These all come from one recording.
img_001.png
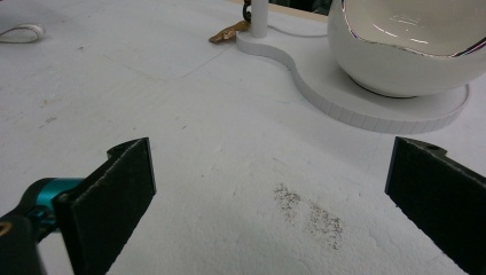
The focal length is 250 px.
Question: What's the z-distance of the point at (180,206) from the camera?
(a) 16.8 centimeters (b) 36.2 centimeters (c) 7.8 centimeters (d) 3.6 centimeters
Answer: (a)

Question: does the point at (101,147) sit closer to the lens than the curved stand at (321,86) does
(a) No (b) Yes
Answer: (b)

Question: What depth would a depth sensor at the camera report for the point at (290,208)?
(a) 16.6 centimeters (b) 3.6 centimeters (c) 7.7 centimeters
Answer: (a)

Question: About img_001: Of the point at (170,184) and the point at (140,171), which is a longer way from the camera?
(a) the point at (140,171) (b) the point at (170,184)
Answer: (b)

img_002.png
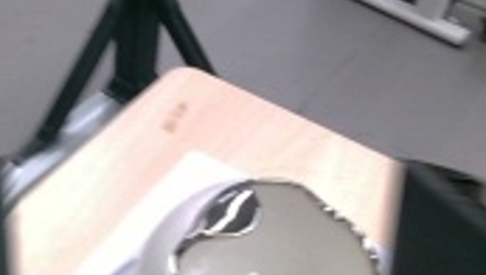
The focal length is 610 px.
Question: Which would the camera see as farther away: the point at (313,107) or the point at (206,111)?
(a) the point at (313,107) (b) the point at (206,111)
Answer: (a)

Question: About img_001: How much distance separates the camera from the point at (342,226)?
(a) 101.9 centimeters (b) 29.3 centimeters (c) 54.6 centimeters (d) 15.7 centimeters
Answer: (d)

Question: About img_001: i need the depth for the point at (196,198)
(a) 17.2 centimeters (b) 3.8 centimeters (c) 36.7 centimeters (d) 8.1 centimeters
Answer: (a)

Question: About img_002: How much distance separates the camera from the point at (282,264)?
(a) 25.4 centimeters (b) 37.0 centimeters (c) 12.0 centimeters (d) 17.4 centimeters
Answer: (b)

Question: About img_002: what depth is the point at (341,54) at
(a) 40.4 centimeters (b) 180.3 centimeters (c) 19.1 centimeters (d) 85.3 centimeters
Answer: (b)

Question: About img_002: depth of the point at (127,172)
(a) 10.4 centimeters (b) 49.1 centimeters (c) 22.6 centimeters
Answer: (b)

